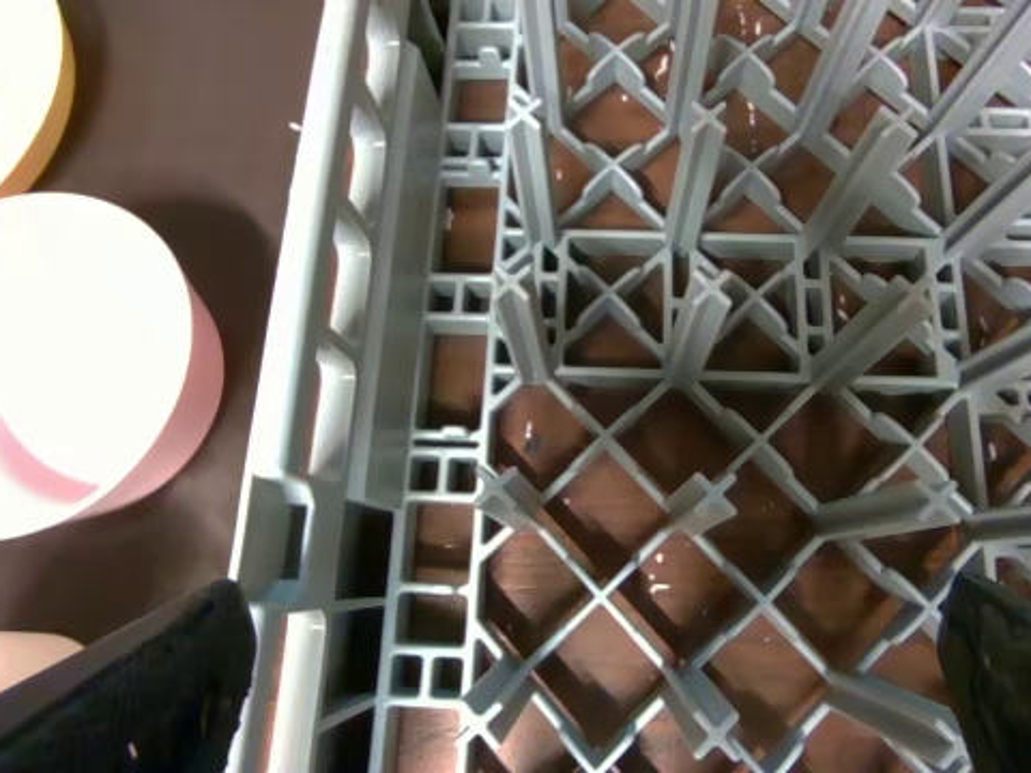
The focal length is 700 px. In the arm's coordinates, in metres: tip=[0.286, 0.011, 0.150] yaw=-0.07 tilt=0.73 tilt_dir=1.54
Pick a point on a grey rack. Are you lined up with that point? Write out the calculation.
Grey rack: at (763, 409)
Spot straight below the gripper: (596, 616)
Gap right in the image ≈ 0.062 m
Gap up in the image ≈ 0.074 m
Image right, in the arm's axes = (cos(yaw), sin(yaw)) = (cos(-0.07), sin(-0.07)) = (0.998, -0.070)
Image up, in the arm's axes = (-sin(yaw), cos(yaw)) = (0.070, 0.998)
Move = gap right × image right + gap up × image up = 0.062 × (0.998, -0.070) + 0.074 × (0.070, 0.998) = (0.067, 0.070) m
Target = tip + move = (0.286, 0.011) + (0.067, 0.070) = (0.353, 0.081) m
Length of the move = √(0.067² + 0.070²) = 0.097 m
Lined up (within 0.02 m)? 0.097 ≥ 0.02, so no
